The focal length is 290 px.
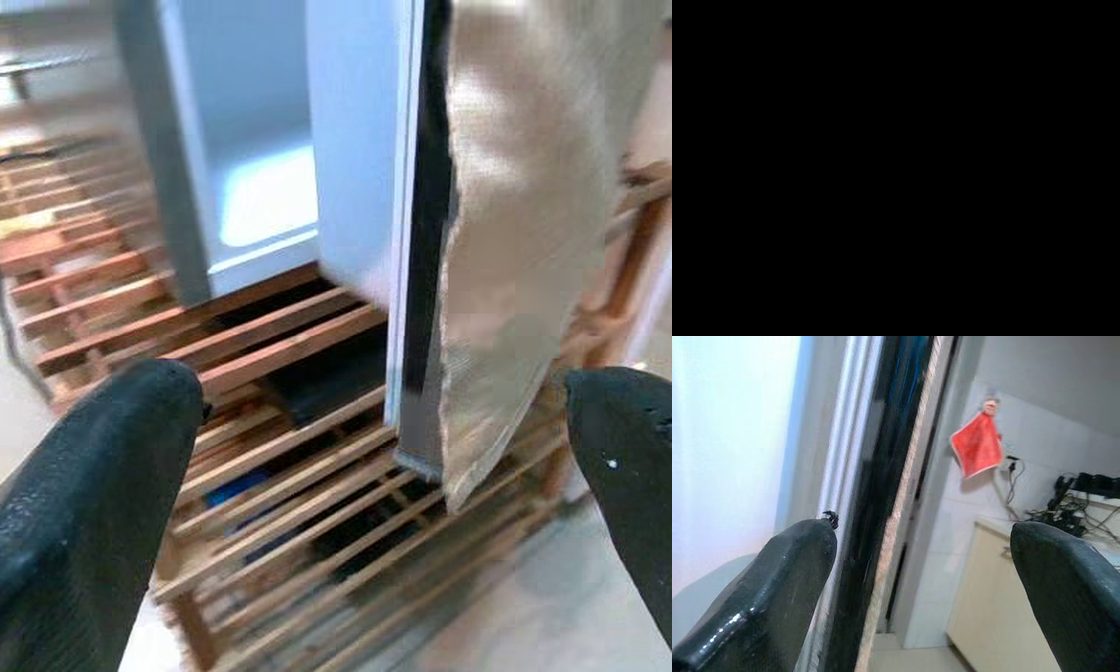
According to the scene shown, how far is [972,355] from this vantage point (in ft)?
2.92

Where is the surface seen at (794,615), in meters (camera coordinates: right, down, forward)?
(-0.026, 0.027, 0.070)

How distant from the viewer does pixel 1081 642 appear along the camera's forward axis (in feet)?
0.22

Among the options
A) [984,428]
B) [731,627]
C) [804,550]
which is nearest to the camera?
[731,627]

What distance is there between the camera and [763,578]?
6.3cm

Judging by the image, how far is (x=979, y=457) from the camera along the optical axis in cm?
95.7

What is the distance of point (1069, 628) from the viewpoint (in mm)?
71

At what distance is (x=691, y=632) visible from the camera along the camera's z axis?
55mm

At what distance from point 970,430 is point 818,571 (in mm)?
940

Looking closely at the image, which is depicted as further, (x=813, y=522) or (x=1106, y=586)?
(x=813, y=522)

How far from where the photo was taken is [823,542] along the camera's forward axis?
8.9cm

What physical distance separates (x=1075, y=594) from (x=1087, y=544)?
0.02 metres

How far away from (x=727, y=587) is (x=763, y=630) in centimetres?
1.3

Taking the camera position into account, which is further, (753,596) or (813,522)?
(813,522)

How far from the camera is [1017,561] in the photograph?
9.9 centimetres

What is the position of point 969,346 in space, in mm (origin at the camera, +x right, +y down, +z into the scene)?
(216, -489, 882)

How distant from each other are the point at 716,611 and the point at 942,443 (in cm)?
93.9

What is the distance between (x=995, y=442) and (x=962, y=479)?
0.16 metres

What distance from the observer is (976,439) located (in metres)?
0.95

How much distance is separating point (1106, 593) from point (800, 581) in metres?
0.07

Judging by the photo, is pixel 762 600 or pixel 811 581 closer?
pixel 762 600

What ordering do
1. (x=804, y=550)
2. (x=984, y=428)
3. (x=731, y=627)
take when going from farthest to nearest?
(x=984, y=428), (x=804, y=550), (x=731, y=627)

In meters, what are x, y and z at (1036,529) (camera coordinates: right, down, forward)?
(0.043, 0.008, 0.089)
